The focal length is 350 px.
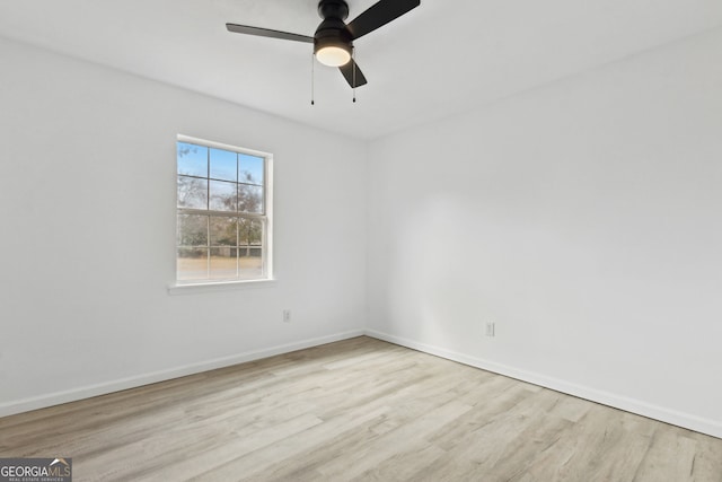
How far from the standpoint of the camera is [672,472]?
1.95 metres

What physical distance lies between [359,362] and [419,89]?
2744 mm

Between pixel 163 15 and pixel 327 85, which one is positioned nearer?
pixel 163 15

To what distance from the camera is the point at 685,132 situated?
245 cm

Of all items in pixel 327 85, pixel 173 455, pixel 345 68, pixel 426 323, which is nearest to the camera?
pixel 173 455

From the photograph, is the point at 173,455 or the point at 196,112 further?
the point at 196,112

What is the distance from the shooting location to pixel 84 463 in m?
1.97

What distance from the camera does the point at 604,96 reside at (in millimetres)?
2799

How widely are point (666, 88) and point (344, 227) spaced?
3301 mm

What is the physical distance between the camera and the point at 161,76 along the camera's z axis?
9.97 feet

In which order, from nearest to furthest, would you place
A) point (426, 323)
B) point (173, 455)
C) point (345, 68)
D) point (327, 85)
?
point (173, 455)
point (345, 68)
point (327, 85)
point (426, 323)

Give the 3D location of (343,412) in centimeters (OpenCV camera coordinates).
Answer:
(-13, 125, 259)

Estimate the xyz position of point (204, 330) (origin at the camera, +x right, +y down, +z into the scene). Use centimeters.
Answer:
(-150, 86, 341)

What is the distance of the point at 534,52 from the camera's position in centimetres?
263

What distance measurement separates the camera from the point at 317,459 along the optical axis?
6.63 ft

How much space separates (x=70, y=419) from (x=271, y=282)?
6.34 ft

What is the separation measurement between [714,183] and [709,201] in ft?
0.39

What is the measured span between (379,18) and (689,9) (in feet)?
6.32

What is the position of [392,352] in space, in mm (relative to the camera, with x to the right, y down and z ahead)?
(354, 1275, 4047)

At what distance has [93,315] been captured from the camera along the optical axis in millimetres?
2812

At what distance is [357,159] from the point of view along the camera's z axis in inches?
188

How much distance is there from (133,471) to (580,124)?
3877 mm
